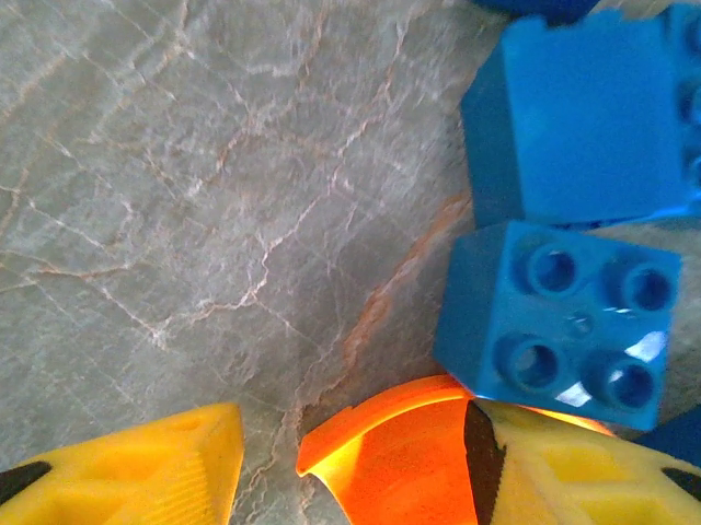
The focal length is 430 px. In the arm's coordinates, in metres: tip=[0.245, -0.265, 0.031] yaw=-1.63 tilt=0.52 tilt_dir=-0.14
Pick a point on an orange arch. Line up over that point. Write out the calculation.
Orange arch: pixel (405, 465)
Where the gripper would land: (349, 415)
Gap right in the image ≈ 0.015 m
Gap up in the image ≈ -0.016 m
Image right, in the arm's axes = (cos(yaw), sin(yaw)) = (cos(-1.63), sin(-1.63)) = (-0.059, -0.998)
Image up, in the arm's axes = (-sin(yaw), cos(yaw)) = (0.998, -0.059)
Move = gap right × image right + gap up × image up = 0.015 × (-0.059, -0.998) + (-0.016) × (0.998, -0.059) = (-0.017, -0.014) m
Goal = tip + move = (0.245, -0.265) + (-0.017, -0.014) = (0.228, -0.279) m
Length of the move = √((-0.017)² + (-0.014)²) = 0.022 m
Lined up before the move (within 0.02 m)? 0.022 ≥ 0.02, so no
